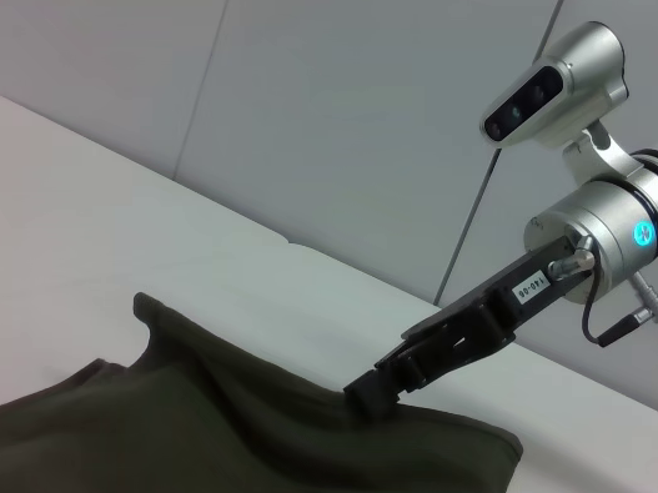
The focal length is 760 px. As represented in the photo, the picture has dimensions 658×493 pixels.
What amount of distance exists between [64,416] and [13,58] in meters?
0.780

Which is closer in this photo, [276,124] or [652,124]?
[652,124]

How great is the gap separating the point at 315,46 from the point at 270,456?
0.550m

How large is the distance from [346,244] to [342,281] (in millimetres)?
84

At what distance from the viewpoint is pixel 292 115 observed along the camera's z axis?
2.876ft

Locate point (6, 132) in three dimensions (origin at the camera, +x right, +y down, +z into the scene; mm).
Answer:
(-379, -134, 897)

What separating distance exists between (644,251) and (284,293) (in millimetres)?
334

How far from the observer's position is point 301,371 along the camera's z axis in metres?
0.549

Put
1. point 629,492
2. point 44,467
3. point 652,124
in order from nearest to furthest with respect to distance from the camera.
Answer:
1. point 44,467
2. point 629,492
3. point 652,124

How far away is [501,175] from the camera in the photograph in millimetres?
790

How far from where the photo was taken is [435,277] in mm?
835

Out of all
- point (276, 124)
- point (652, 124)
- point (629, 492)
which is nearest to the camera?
point (629, 492)

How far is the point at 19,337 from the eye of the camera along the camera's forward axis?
460 mm

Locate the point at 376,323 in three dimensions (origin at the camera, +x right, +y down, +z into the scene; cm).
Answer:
(4.4, 7.2, 70.5)

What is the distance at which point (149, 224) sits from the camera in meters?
0.755

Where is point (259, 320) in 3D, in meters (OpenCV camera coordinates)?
(-0.057, 0.060, 0.616)

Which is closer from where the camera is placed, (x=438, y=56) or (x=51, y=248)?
(x=51, y=248)

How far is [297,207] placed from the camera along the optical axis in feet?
2.924

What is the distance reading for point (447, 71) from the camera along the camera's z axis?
0.797m

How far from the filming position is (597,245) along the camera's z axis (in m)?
0.439

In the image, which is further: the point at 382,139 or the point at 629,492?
the point at 382,139

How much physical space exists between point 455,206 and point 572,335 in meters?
0.178

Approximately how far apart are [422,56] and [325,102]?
0.401 ft
